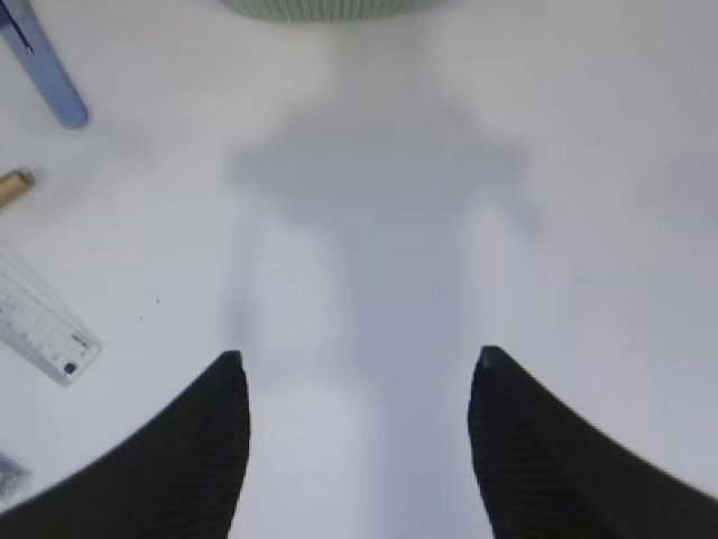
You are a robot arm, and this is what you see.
Suppose the image is mirrored so that its left and right trade places. Is the blue scissors then on the right or left side?
right
Was the camera aimed too far left to have the blue scissors centred?
no
